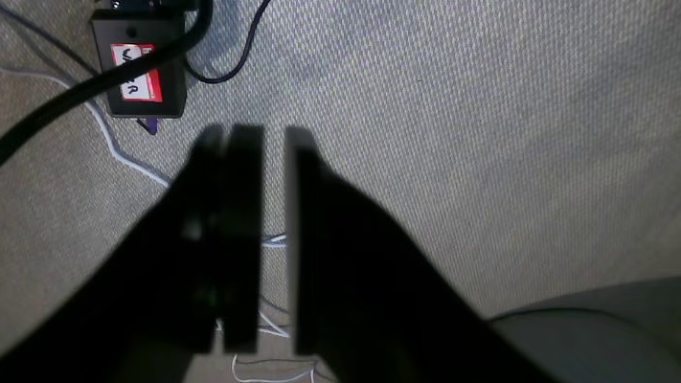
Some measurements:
Which has more distance from the camera: the point at <148, 12> or the point at <203, 73>?
(a) the point at <148, 12>
(b) the point at <203, 73>
(b)
How far away does the point at <501, 40> sit from the point where this was shot?
(a) 0.35 m
(b) 0.76 m
(b)
how far apart the point at <203, 73> and the point at <23, 95>
(a) 0.26 m
(b) 0.46 m
(c) 0.14 m
(d) 0.83 m
(a)
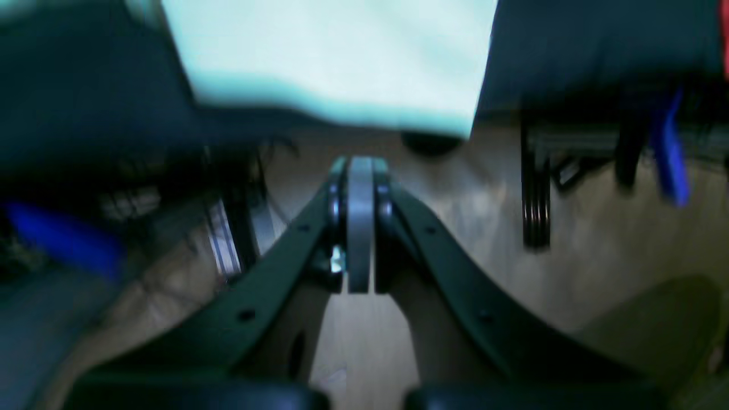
Which has more distance from the camera: the point at <496, 143> or the point at <631, 311>?
(a) the point at <631, 311>
(b) the point at <496, 143>
(a)
How far away does the point at <541, 48> sit from the point where this was shot?
(a) 0.11 m
(b) 0.07 m
(c) 0.18 m
(c)
how far apart the point at <541, 48> and the point at <645, 315>
(a) 1.76 m
(b) 3.38 m
(a)
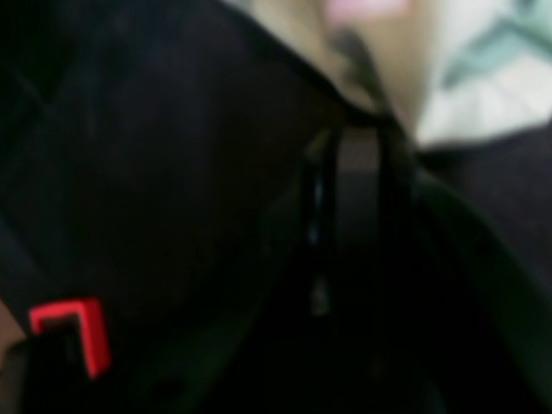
Which has more distance from the camera: the point at <159, 160> or the point at <512, 197>?
(a) the point at <512, 197>
(b) the point at <159, 160>
(b)
How far away does the point at <164, 268> sit from the point where this was shot?
(a) 0.14 m
(b) 0.20 m
(b)
how far apart the point at <11, 121> and the point at <512, 197>
(a) 0.21 m
(b) 0.40 m
(a)
